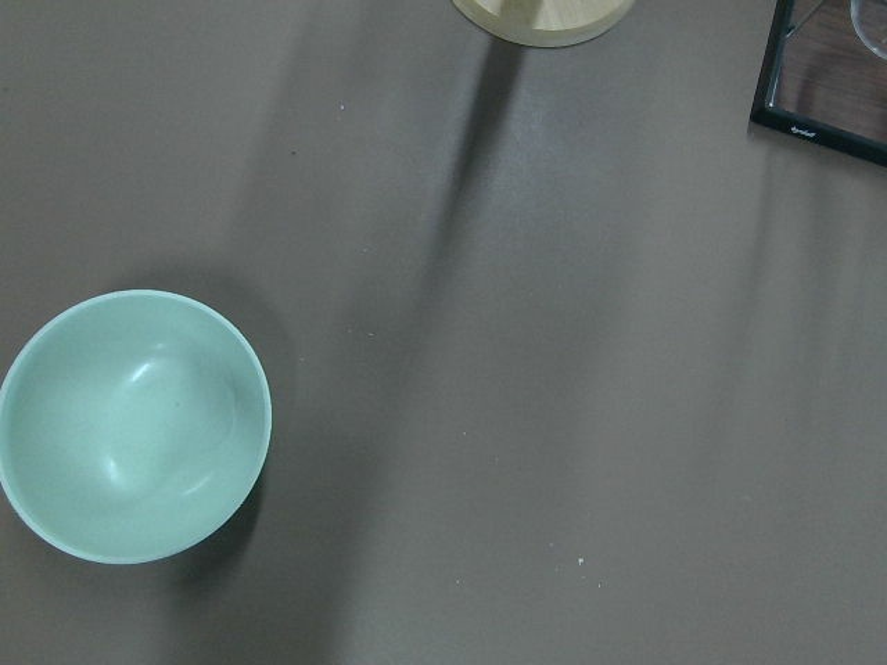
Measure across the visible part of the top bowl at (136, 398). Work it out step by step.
True span: about 13.5 cm
Opposite edges: (135, 291), (135, 561)
Span in the image = 561 - 291 = 270 px
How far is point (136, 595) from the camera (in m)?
0.357
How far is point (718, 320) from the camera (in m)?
0.412
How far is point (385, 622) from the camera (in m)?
0.365
